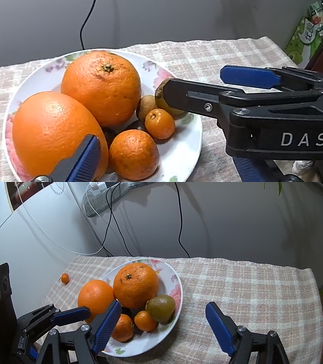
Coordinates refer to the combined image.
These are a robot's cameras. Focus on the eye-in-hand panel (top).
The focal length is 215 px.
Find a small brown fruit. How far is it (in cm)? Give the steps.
Position in the image: (145, 107)
Edge pixels: (138, 114), (154, 97)
Apparent size = √((154 − 138)² + (114 − 97)²) = 23 px
Real size ≈ 2.1 cm
Depth = focal length × real size / apparent size = 215 × 2.1 / 23 = 19.6 cm
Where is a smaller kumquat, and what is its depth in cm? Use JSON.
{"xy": [159, 123], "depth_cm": 17.4}
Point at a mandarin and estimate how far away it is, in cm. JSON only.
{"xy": [134, 154], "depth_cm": 14.3}
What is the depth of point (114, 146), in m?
0.149
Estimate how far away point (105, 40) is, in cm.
45.4
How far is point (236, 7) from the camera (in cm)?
52.9
